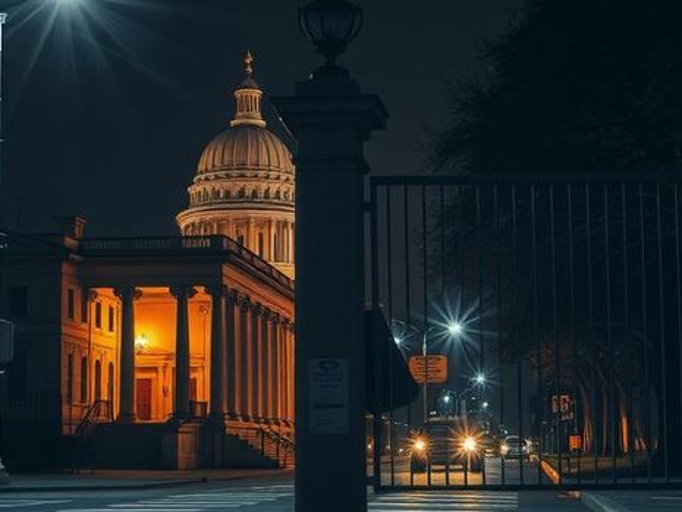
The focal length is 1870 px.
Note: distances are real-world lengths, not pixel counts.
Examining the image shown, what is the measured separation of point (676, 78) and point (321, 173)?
1763 cm

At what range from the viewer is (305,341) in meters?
15.1

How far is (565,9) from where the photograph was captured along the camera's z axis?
3920cm

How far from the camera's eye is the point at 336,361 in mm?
15025

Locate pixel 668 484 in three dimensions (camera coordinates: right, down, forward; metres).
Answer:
(2.96, 2.07, 17.14)

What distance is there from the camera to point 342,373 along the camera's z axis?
15.0m

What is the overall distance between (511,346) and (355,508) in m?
22.2

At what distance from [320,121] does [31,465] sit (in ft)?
149

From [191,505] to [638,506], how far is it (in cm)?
776

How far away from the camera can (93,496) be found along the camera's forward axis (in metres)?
33.7

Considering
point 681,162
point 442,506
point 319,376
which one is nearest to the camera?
point 319,376

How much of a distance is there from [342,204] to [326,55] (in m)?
1.28

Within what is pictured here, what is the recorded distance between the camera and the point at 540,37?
39.3 m

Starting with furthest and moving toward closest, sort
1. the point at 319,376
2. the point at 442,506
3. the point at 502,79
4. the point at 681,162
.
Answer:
the point at 502,79, the point at 681,162, the point at 442,506, the point at 319,376

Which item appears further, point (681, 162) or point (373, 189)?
point (681, 162)

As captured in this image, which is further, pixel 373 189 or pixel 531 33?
pixel 531 33

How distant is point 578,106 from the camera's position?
38649 millimetres

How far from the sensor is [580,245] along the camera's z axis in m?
33.2

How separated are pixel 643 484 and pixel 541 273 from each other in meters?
18.2

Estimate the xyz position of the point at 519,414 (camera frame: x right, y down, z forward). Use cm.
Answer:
(167, 147, 1756)

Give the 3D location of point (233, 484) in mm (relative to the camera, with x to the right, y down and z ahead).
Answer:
(-2591, 5533, 45400)

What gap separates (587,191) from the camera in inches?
697
